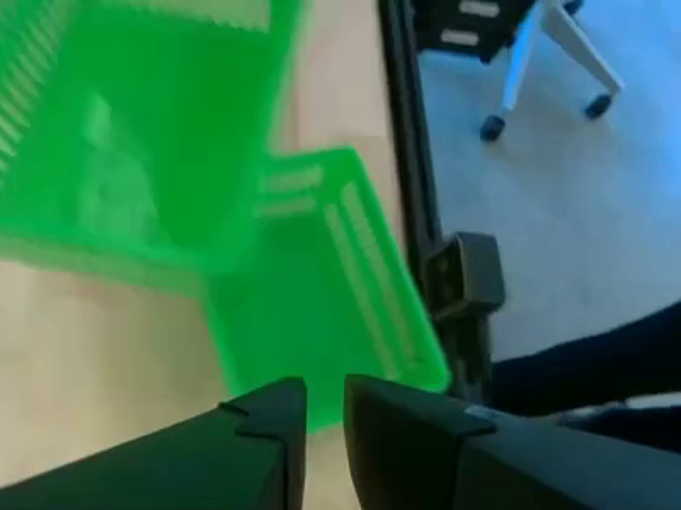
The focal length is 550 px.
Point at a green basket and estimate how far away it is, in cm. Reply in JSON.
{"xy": [317, 313], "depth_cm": 37.7}
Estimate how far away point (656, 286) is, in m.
1.532
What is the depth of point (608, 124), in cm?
172.6
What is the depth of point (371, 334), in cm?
35.8
